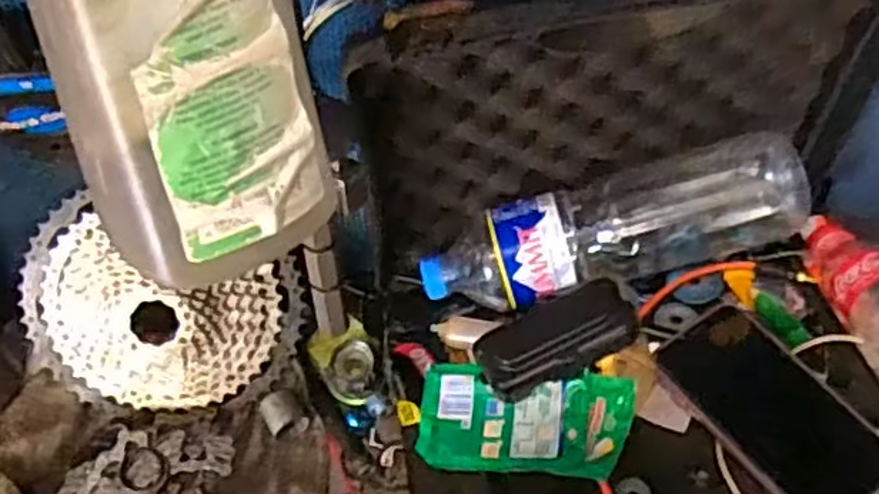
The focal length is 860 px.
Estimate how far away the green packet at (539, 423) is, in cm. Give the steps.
Opposite edges: (420, 413), (631, 427)
Actual size: about 14.2 cm
Size in pixels = sqrt((631 - 420)^2 + (427 - 413)^2) = 211 px
Distance from the camera = focal length * actual size / size in pixels = 860 * 14.2 / 211 = 57.9 cm
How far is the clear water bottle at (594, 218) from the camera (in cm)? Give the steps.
Opposite edges: (423, 287), (806, 176)
Actual size: about 28.9 cm
Size in pixels = sqrt((806 - 423)^2 + (287 - 176)^2) = 399 px
Distance from the camera = focal length * actual size / size in pixels = 860 * 28.9 / 399 = 62.3 cm
